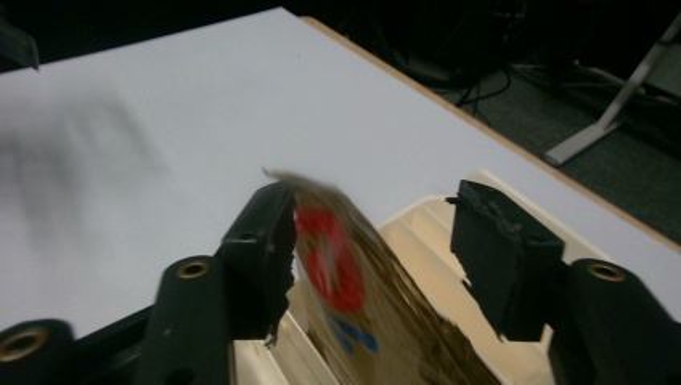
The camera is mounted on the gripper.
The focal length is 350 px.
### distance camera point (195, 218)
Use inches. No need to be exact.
Depth: 13 inches.

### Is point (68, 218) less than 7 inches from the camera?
nope

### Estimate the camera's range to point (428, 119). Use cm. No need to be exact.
Roughly 45 centimeters from the viewpoint.

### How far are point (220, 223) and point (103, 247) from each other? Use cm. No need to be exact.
Looks like 10 centimeters.

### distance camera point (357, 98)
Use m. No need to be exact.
It's 0.48 meters away.

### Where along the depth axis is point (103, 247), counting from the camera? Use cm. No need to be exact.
31 centimeters.

